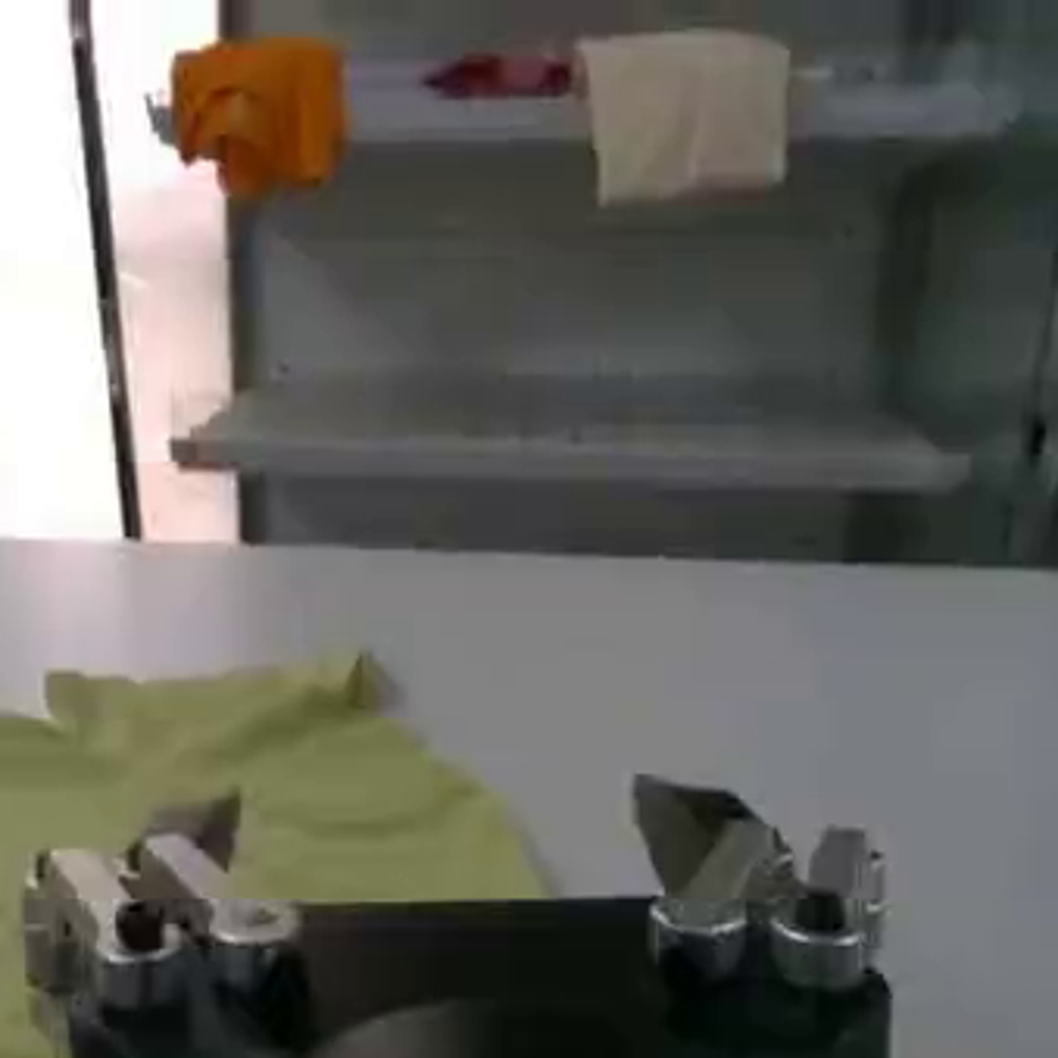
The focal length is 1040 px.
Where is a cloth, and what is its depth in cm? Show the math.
Position in the image: (691, 88)
Endpoints: (591, 122), (784, 104)
Size in the image = √((784 - 591)² + (122 - 104)²) = 194 px
True size ≈ 19.1 cm
Distance = focal length × true size / size in the image = 1040 × 19.1 / 194 = 102.4 cm
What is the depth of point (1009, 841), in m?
0.366
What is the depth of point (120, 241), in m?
1.718
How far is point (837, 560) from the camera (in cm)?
151.7
